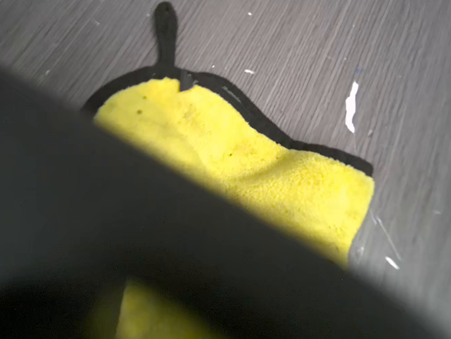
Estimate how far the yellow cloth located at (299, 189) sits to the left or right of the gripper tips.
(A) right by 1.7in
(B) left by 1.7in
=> (A)
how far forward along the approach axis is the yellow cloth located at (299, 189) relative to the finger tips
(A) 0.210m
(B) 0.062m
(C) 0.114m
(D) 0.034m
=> (D)
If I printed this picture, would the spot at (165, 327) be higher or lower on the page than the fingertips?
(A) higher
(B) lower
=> (B)
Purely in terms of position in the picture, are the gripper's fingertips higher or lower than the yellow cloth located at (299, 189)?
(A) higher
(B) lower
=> (B)
